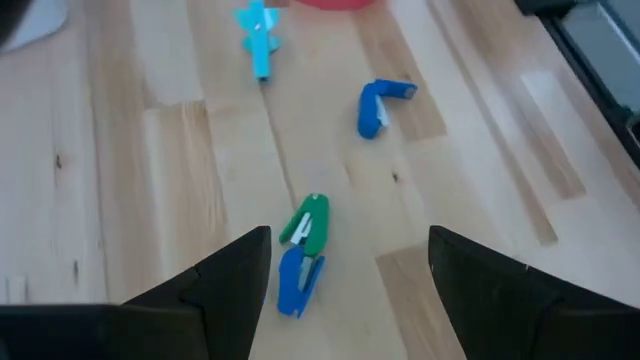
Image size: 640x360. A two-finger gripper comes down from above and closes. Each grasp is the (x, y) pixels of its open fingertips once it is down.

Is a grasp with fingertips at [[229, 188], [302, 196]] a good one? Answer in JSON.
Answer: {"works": false, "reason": "finger_hits_object"}

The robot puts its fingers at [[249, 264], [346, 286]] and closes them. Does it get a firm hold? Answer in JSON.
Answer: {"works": true}

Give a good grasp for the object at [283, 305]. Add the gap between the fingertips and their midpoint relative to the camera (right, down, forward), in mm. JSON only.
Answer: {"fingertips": [[261, 245], [341, 254]], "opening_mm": 51, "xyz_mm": [-13, 42, 207]}

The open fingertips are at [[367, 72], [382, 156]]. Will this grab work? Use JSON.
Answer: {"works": true}

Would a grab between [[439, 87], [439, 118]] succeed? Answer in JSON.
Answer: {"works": false, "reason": "misses"}

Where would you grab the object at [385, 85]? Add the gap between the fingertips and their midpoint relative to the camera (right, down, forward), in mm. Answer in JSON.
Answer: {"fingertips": [[335, 83], [414, 127]], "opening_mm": 70, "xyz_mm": [40, -60, 250]}

